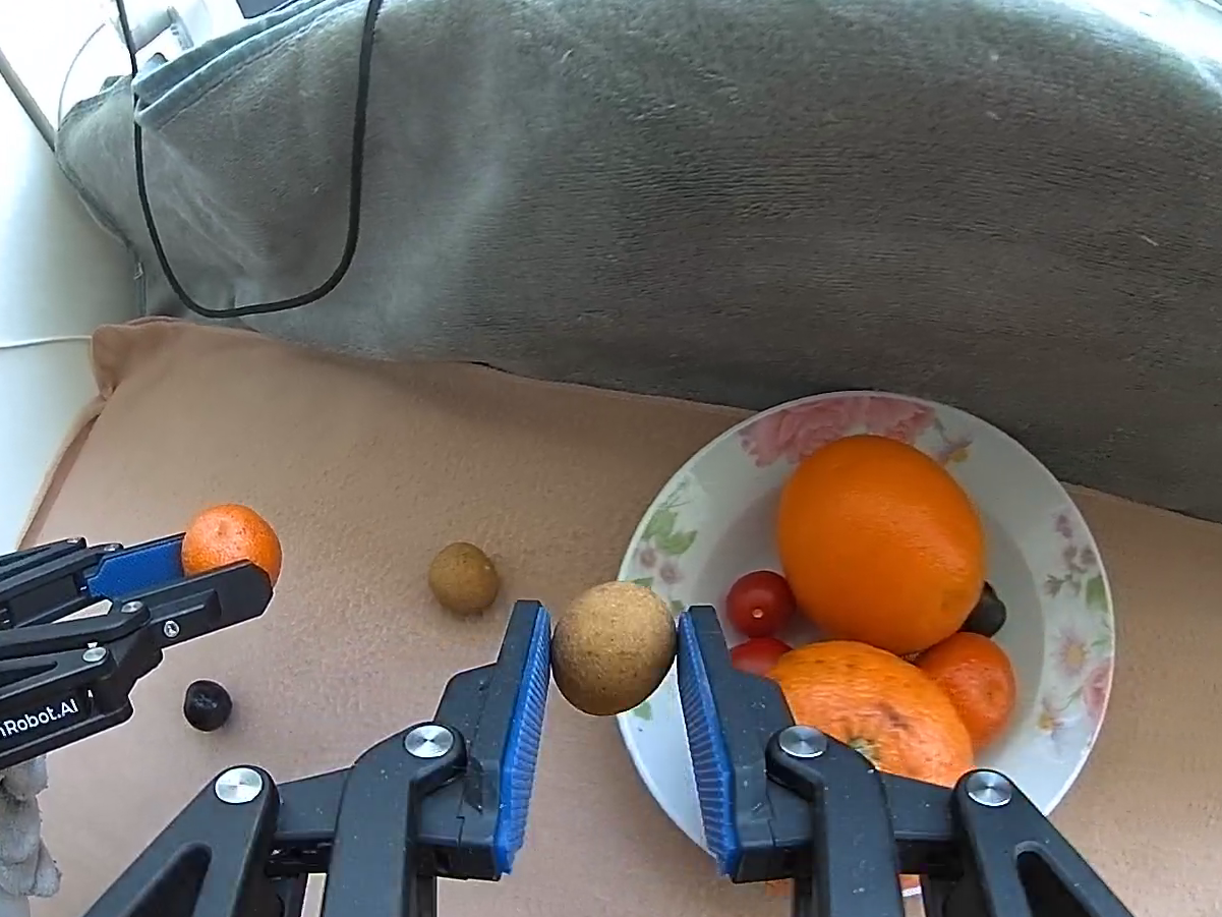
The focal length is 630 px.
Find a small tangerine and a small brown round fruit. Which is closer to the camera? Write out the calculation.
Small tangerine: pixel (975, 687), depth ≈ 15.6 cm
Small brown round fruit: pixel (614, 648), depth ≈ 10.9 cm
Depths: 10.9 < 15.6
Closer to the camera: small brown round fruit
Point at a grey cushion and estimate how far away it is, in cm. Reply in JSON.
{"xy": [756, 178], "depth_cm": 14.4}
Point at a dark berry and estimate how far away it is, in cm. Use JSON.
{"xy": [207, 702], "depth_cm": 22.8}
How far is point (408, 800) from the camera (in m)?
0.066
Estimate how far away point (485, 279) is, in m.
0.206
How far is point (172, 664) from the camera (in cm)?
25.8
